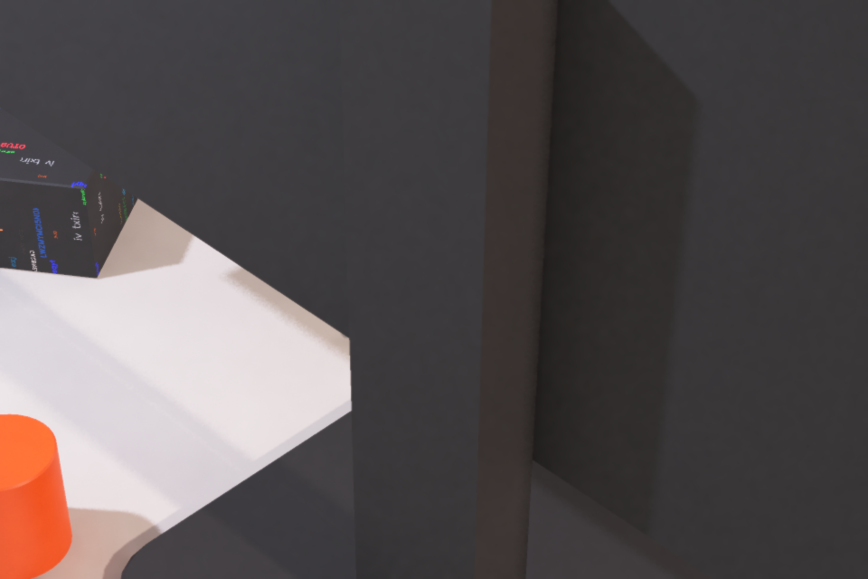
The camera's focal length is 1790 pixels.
Operator: What's the z-distance of pixel (x=96, y=432) from the camera, in mm?
Robot: Pixel (x=96, y=432) sits about 719 millimeters away.
Operator: what is distance of pixel (x=831, y=191) to the camera
(in mm)
Robot: I'd say 419 millimeters.
Operator: Is pixel (x=325, y=209) nearer the camera than pixel (x=586, y=507), or is it the reverse?
Robot: Pixel (x=325, y=209) is closer to the camera.
Operator: Judging from the image, how far is pixel (x=816, y=540) from pixel (x=96, y=432), in mm?
Robot: I get 338 millimeters.
Operator: What's the as-the-crow-flies distance from pixel (x=263, y=517) to pixel (x=325, y=209), in mm?
Robot: Approximately 146 millimeters.
Operator: Does the camera see pixel (x=816, y=540) at a greater distance than pixel (x=263, y=517)?
Robot: no
Operator: Distance between pixel (x=586, y=507) and pixel (x=831, y=191) please
(in mm)
Robot: Just about 277 millimeters.
Operator: i need the depth for pixel (x=98, y=504)
(in mm)
Robot: Pixel (x=98, y=504) sits about 687 millimeters away.
